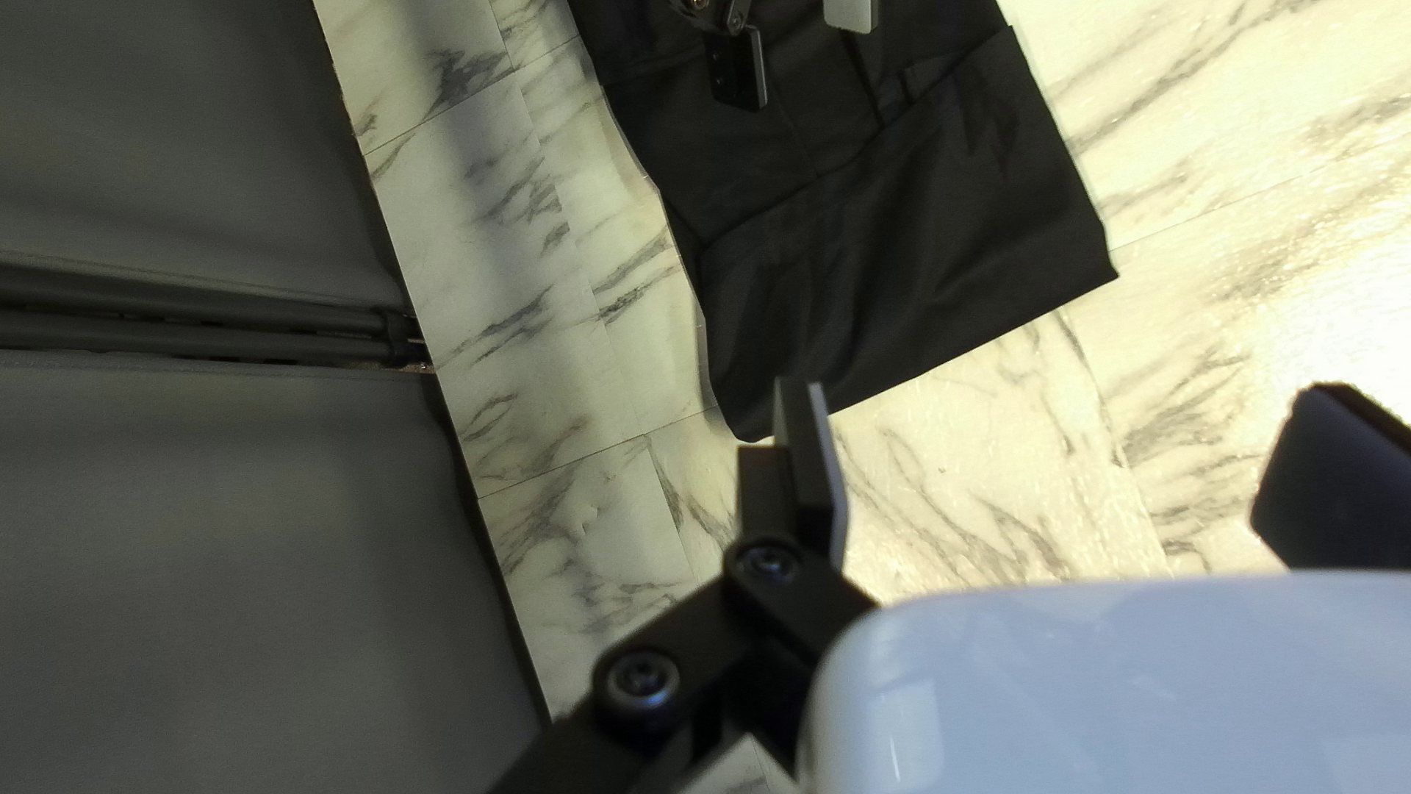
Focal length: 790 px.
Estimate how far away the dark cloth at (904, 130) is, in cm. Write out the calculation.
Real span ~ 26.0 cm
Edge pixels: (668, 218), (1034, 82)
Span in pixels = sqrt((1034 - 668)**2 + (218 - 82)**2) = 390 px
Distance = focal length * real span / span in pixels = 790 * 26.0 / 390 = 52.7 cm
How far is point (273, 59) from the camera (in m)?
0.66
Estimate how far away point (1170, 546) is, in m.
0.50
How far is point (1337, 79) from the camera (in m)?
0.47
